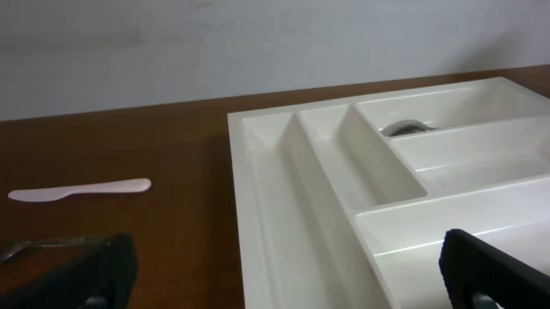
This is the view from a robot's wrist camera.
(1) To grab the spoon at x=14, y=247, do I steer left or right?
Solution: Left.
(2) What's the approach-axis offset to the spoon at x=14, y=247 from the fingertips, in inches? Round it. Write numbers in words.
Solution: Six inches.
